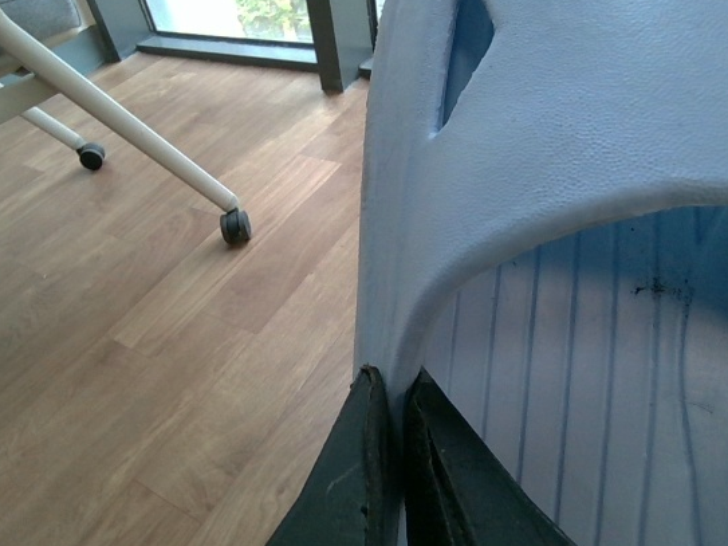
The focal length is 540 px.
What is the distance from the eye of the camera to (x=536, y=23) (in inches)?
3.00

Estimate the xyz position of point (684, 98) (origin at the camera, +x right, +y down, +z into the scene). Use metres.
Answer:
(0.038, -0.021, 0.064)

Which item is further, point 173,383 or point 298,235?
point 298,235

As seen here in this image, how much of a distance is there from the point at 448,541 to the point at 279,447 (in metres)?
0.600

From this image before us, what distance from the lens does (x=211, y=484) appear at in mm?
606

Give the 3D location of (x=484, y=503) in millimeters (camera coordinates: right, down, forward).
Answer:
(15, 28, 66)

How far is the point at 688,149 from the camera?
0.062 m

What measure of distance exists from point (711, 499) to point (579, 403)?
38 mm

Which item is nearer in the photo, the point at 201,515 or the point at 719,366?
the point at 719,366

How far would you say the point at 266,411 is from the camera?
66.9 centimetres

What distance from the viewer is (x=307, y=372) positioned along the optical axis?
0.704 m

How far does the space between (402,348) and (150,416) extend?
693 millimetres

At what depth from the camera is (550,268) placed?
16.1cm

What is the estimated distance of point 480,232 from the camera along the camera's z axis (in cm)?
7.0

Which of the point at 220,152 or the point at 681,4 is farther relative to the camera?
the point at 220,152

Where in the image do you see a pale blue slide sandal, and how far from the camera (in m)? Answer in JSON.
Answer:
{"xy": [608, 114], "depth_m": 0.067}

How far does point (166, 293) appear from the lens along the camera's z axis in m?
0.861

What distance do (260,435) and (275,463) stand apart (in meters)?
0.045
